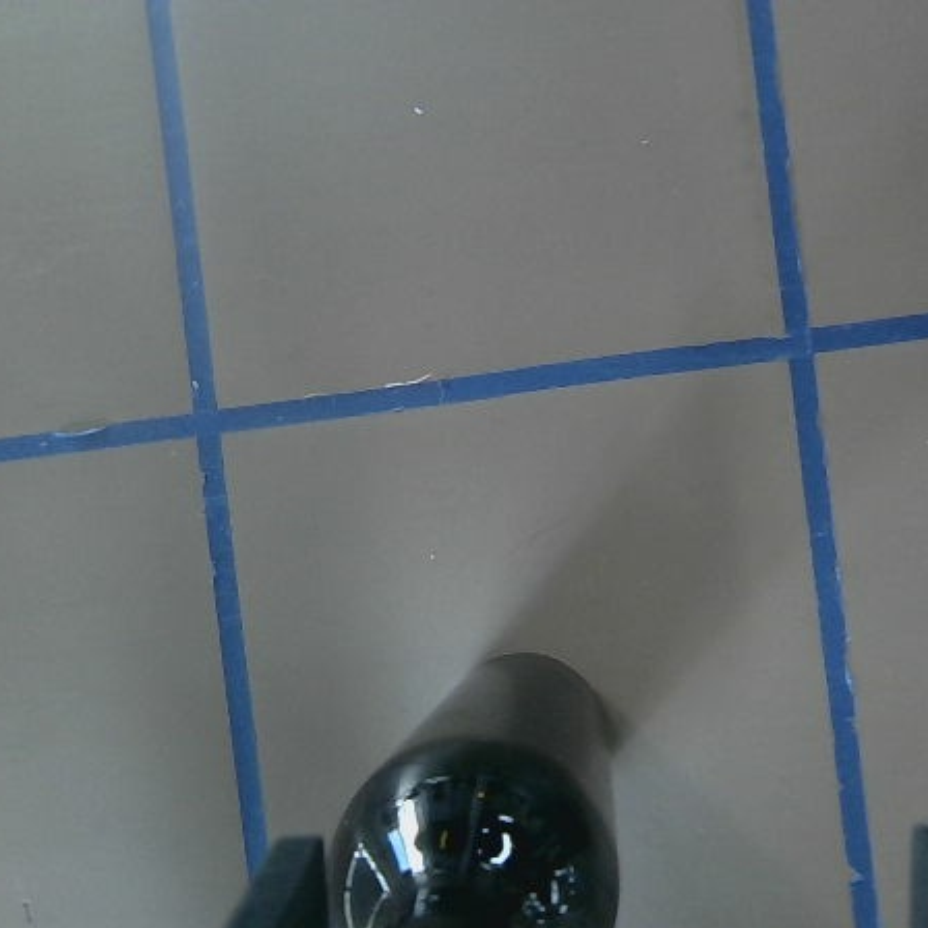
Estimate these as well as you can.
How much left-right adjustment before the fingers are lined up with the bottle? left: 0.027 meters
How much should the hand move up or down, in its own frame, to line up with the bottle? down: 0.028 meters
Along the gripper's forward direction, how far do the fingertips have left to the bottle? 0.049 meters
